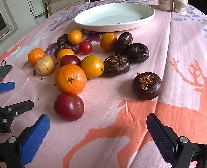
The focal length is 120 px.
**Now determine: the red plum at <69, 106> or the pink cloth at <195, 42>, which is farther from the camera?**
the pink cloth

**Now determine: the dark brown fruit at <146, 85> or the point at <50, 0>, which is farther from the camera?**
the point at <50, 0>

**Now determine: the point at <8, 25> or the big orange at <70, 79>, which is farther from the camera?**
the point at <8, 25>

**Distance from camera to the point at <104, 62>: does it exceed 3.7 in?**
yes

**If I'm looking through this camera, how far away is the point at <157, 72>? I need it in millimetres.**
178 mm

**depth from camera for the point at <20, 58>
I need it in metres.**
0.32 m

